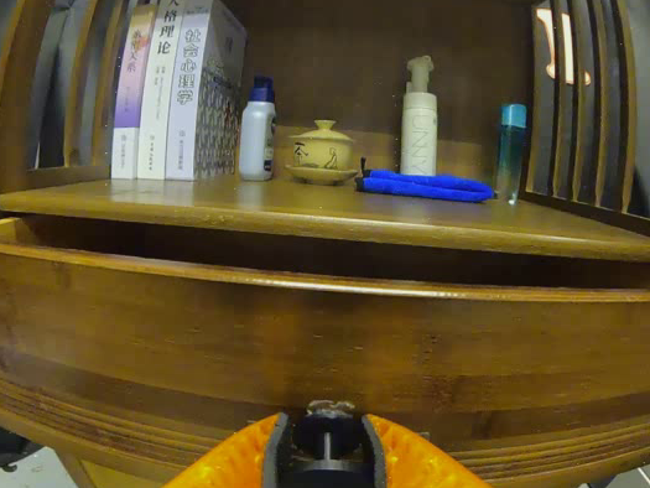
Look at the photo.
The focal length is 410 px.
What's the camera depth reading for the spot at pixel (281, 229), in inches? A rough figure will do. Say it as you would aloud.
Ten inches.
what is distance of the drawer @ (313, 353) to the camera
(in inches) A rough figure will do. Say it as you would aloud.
Six inches.
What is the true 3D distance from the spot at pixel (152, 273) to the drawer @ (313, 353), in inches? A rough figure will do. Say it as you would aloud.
Three inches.
